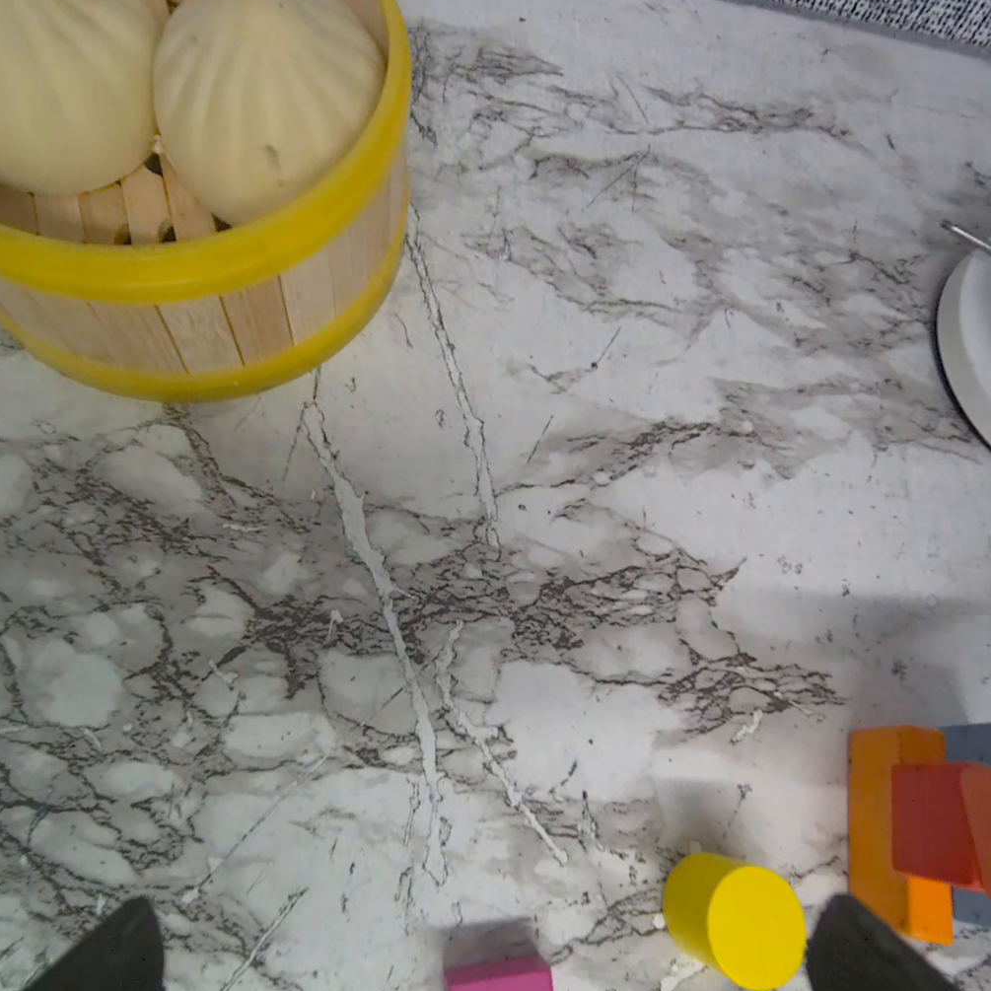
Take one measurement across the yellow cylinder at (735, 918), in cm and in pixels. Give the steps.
Actual span ≈ 2.9 cm
Endpoints: (708, 963), (766, 870)
Span in pixels = √((766 − 708)² + (963 − 870)²) = 110 px
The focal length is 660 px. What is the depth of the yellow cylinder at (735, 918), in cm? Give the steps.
Distance = focal length × actual span / span in pixels = 660 × 2.9 / 110 = 17.4 cm
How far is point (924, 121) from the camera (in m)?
0.33
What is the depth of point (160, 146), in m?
0.21
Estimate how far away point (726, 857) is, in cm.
21.8
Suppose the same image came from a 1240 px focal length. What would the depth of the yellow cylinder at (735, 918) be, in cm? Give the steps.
Distance = focal length × actual span / span in pixels = 1240 × 2.9 / 110 = 32.7 cm
